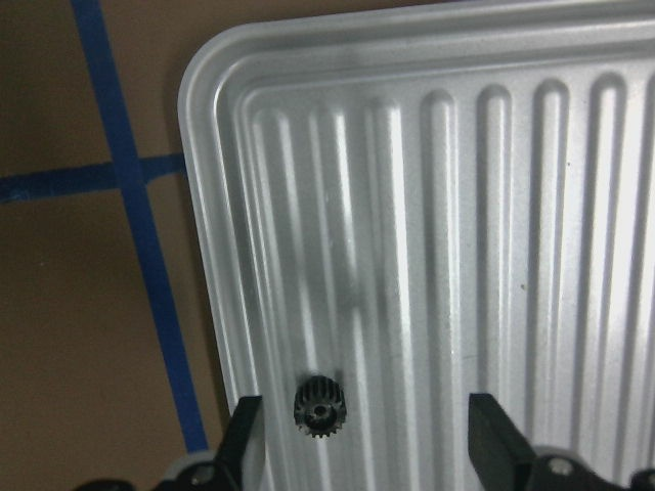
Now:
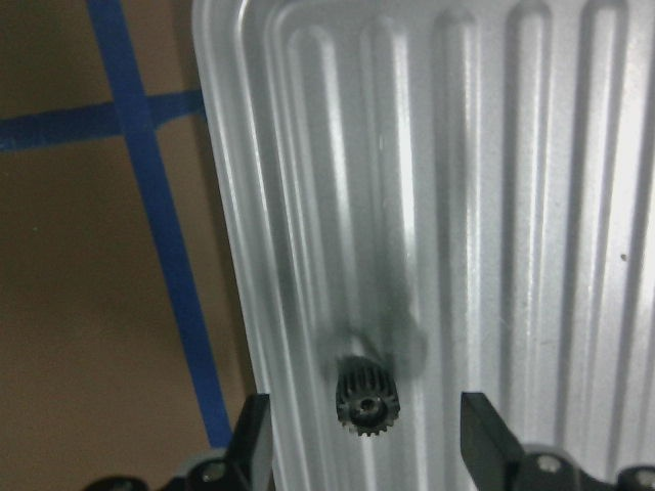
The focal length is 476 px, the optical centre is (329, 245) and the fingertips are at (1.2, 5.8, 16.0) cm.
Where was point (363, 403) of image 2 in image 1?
[316, 409]
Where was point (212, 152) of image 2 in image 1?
[192, 204]
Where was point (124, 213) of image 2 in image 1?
[117, 250]
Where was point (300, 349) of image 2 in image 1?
[264, 364]
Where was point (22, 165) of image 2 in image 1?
[33, 211]
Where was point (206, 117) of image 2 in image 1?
[187, 176]
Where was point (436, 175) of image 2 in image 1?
[371, 221]
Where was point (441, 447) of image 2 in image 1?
[384, 448]
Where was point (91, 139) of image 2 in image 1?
[93, 191]
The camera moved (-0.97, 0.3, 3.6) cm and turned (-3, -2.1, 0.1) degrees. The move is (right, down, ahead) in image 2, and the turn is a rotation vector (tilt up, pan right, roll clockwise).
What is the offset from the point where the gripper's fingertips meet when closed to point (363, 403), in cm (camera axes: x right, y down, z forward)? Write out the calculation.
Match in image 1: (316, 409)
Lens distortion: small
Without the rotation = (316, 409) rotated by (3, 2.1, -0.1) degrees = (334, 382)
Shift in x = 334 − 363 = -29 px
Pixels from centre = 334 − 329 = 5 px
Depth = (focal length × move right − pixels from centre × move ahead) ÷ shift = (476 × (-0.97) − 5 × 3.6) ÷ (-29) = (-461.72 − 18) ÷ (-29) = -479.72 ÷ (-29) = 16.5 cm
Right of the camera = (x − centre x) × depth ÷ focal length = (363 − 329) × 16.5 ÷ 476 = 1.2 cm
Down from the camera = (y − centre y) × depth ÷ focal length = (403 − 245) × 16.5 ÷ 476 = 5.5 cm
Offset = (right, down, depth) − fingertips = (1.2, 5.5, 16.5) − (1.2, 5.8, 16.0) = (0.0, -0.3, 0.5) cm
Between the fingers? maybe
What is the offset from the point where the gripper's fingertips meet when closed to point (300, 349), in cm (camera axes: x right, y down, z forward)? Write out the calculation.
Match in image 1: (264, 364)
Lens distortion: small
Without the rotation = (264, 364) rotated by (3, 2.1, -0.1) degrees = (283, 337)
Shift in x = 283 − 300 = -17 px
Pixels from centre = 283 − 329 = -46 px
Depth = (focal length × move right − pixels from centre × move ahead) ÷ shift = (476 × (-0.97) − (-46) × 3.6) ÷ (-17) = (-461.72 − (-165.6)) ÷ (-17) = -296.12 ÷ (-17) = 17.4 cm
Right of the camera = (x − centre x) × depth ÷ focal length = (300 − 329) × 17.4 ÷ 476 = -1.1 cm
Down from the camera = (y − centre y) × depth ÷ focal length = (349 − 245) × 17.4 ÷ 476 = 3.8 cm
Offset = (right, down, depth) − fingertips = (-1.1, 3.8, 17.4) − (1.2, 5.8, 16.0) = (-2.3, -2.0, 1.4) cm
Between the fingers? no
